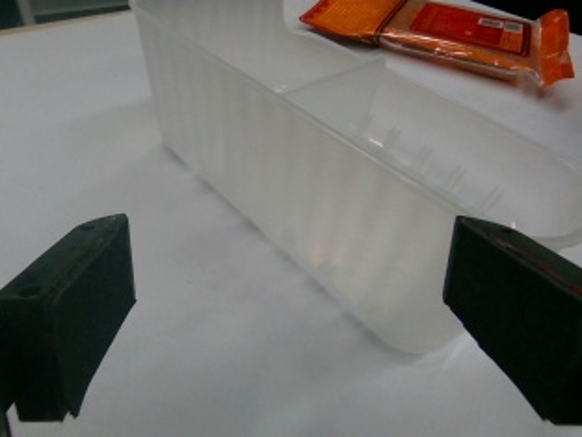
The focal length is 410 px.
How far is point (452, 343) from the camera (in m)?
0.191
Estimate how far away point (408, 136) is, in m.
0.275
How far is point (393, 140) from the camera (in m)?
0.284
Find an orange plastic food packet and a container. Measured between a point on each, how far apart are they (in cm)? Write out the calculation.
Orange plastic food packet: at (510, 49), depth ≈ 39.1 cm
Container: at (348, 157), depth ≈ 14.2 cm
Offset across the image ≈ 26.0 cm
Depth offset = 39.1 − 14.2 = 24.9 cm
Total distance = √(offset across the image² + depth offset²) = √(26.0² + 24.9²) = 36.0 cm
